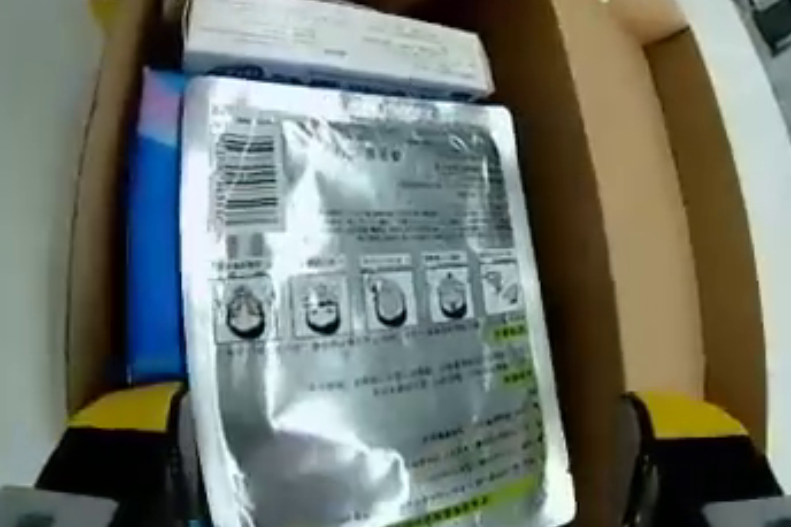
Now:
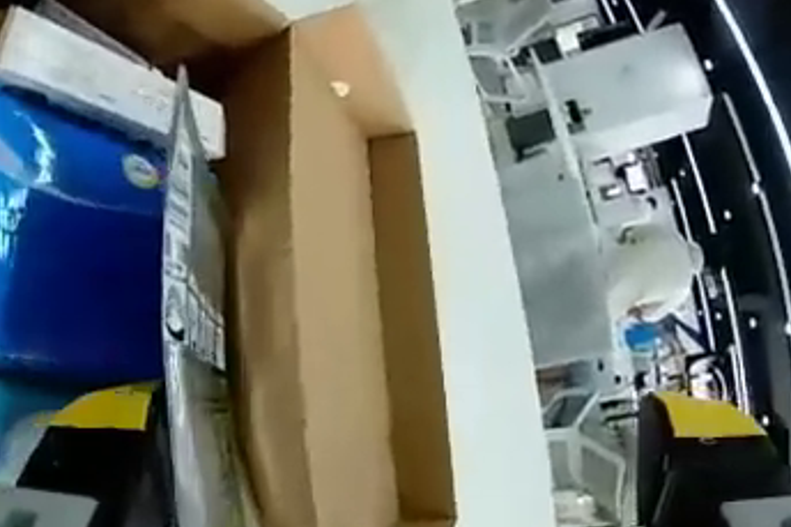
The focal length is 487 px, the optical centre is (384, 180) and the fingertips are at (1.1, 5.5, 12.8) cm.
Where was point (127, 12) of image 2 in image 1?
out of view
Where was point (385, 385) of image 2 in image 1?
[699, 315]
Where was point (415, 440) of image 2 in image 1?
[729, 372]
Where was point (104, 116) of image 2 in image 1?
[337, 75]
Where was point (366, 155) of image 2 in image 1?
[646, 63]
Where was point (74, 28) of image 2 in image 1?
out of view
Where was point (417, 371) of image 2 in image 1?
[730, 294]
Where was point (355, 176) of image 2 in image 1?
[640, 88]
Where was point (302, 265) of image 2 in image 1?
[604, 196]
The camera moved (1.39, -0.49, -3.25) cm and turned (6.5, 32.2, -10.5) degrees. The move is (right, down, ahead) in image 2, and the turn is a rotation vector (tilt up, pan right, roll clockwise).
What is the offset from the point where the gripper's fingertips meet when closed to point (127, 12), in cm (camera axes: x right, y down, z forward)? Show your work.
In image 1: out of view, so can't triangulate
Estimated depth ≈ 21.0 cm
Right of the camera ≈ -13.0 cm
Down from the camera ≈ -8.4 cm
From the fingertips = (right, down, depth) − fingertips = (-13.0, -8.4, 21.0) − (1.1, 5.5, 12.8) = (-14.1, -13.9, 8.2) cm
Between the fingers? no
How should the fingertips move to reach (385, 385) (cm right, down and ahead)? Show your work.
In image 1: (699, 315)
Lens distortion: too large to triangulate
Estimated depth ≈ 30.5 cm
Right of the camera ≈ 0.0 cm
Down from the camera ≈ 13.7 cm
From the fingertips = (right, down, depth) − fingertips = (0.0, 13.7, 30.5) − (1.1, 5.5, 12.8) = (-1.1, 8.2, 17.7) cm
Between the fingers? no
